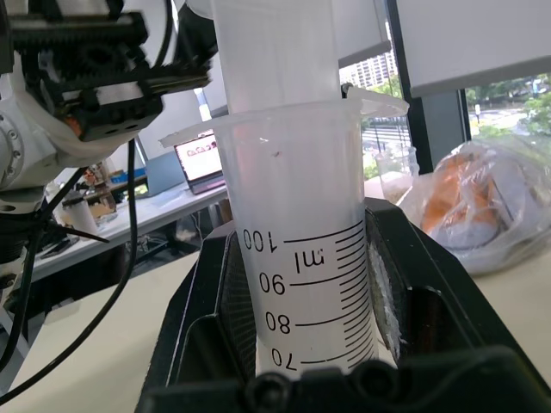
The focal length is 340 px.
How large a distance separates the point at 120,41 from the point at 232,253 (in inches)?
4.28

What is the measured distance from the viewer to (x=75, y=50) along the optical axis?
0.13 metres

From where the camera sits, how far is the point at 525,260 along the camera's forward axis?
0.34 m

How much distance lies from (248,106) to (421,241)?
4.6 cm

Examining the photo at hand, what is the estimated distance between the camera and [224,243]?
0.270 feet

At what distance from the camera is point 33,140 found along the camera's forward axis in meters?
0.20

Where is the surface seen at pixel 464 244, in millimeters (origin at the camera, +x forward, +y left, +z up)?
(315, -180, -36)

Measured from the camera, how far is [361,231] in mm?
80

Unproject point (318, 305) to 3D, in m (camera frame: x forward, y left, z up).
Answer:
(0.077, -0.011, -0.022)

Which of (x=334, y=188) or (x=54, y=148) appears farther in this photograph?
(x=54, y=148)

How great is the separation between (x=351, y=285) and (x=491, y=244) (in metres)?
0.29

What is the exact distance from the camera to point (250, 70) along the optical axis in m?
0.07

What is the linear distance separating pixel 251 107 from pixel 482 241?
1.018 feet

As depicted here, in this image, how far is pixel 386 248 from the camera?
6.8 cm

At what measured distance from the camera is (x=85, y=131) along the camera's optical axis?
0.15m

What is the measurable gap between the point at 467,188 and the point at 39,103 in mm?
366

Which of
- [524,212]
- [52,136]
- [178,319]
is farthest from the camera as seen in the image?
[524,212]

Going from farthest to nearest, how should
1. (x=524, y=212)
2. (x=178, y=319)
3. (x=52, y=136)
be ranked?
(x=524, y=212) → (x=52, y=136) → (x=178, y=319)

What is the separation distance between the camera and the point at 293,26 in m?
0.07

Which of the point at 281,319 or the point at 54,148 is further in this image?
the point at 54,148

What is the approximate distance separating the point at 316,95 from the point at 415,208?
1.237ft

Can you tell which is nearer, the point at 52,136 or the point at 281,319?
the point at 281,319

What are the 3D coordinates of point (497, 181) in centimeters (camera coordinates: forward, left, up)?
(33.7, -22.6, 2.4)
